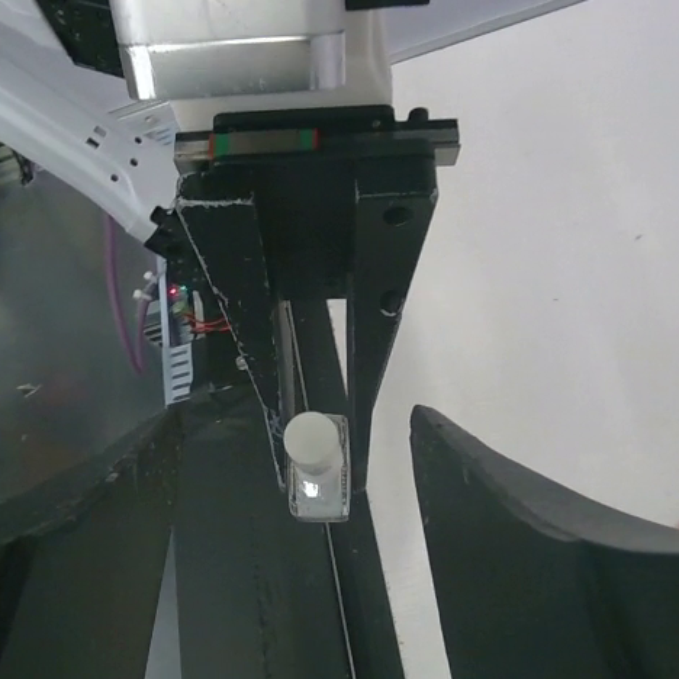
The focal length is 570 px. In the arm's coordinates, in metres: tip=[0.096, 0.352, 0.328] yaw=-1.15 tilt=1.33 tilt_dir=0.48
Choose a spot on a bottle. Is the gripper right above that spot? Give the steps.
Bottle: at (318, 467)
Going straight down, the gripper lands at: (308, 436)
Gap right in the image ≈ 0.002 m
Gap up in the image ≈ -0.008 m
Image right, in the arm's axes = (cos(yaw), sin(yaw)) = (cos(-1.15), sin(-1.15)) = (0.408, -0.913)
Image up, in the arm's axes = (-sin(yaw), cos(yaw)) = (0.913, 0.408)
Move = gap right × image right + gap up × image up = 0.002 × (0.408, -0.913) + (-0.008) × (0.913, 0.408) = (-0.006, -0.005) m
Target = tip + move = (0.096, 0.352) + (-0.006, -0.005) = (0.090, 0.347) m
Distance to move = √((-0.006)² + (-0.005)²) = 0.008 m
Lined up (within 0.02 m)? 0.008 < 0.02, so yes
